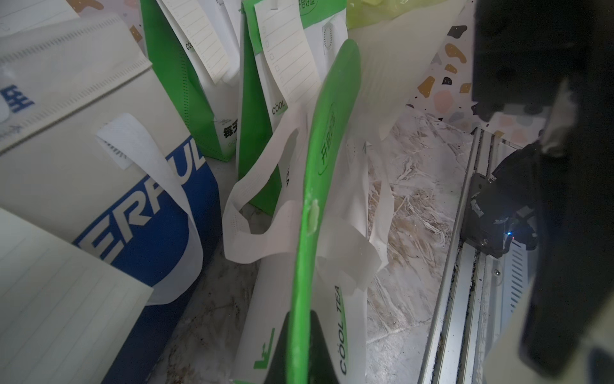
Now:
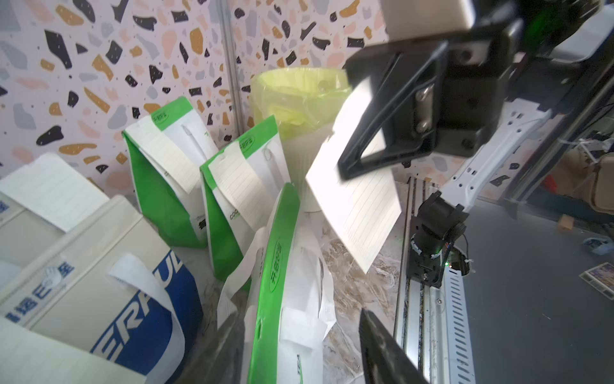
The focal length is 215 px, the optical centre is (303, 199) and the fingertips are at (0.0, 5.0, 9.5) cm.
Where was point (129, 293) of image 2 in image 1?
[133, 176]
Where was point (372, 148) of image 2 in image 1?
out of view
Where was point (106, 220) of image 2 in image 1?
[90, 45]
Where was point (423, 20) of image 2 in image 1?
out of view
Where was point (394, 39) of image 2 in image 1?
out of view
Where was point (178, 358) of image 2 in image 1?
[193, 274]
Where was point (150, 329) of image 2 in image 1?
[160, 232]
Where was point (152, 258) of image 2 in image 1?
[165, 138]
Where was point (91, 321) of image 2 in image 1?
[77, 201]
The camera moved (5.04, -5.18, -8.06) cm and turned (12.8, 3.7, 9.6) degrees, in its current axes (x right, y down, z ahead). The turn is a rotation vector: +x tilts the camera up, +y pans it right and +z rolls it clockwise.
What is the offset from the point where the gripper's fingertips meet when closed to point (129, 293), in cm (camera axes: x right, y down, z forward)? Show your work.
Same point in image 1: (133, 176)
Lens distortion: small, but non-square pixels can throw off triangulation
Estimated depth ≈ 22.6 cm
Right of the camera ≈ -18.2 cm
Down from the camera ≈ 9.2 cm
Offset = (right, down, depth) - fingertips = (-18.2, 9.2, 22.6) - (0.0, 5.0, 9.5) = (-18.2, 4.2, 13.1) cm
If I closed now, would that point be between the fingertips? no
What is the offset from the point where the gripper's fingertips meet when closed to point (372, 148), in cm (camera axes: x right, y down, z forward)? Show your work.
Same point in image 1: out of view, so can't triangulate
Estimated depth ≈ 13.7 cm
Right of the camera ≈ 4.4 cm
Down from the camera ≈ -3.0 cm
Offset = (right, down, depth) - fingertips = (4.4, -3.0, 13.7) - (0.0, 5.0, 9.5) = (4.4, -8.0, 4.2) cm
If I closed now, would that point be between the fingertips? no
